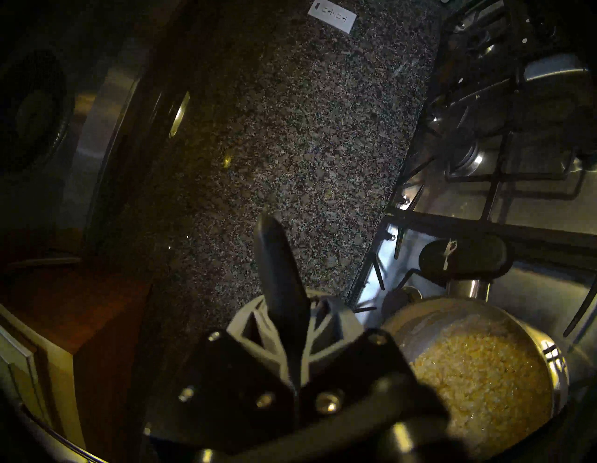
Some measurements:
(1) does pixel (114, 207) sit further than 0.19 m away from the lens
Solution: Yes
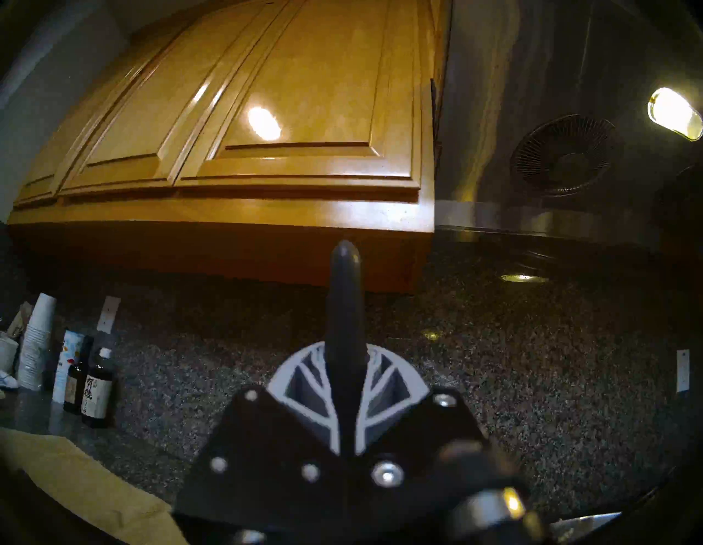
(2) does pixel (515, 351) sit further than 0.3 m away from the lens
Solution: Yes
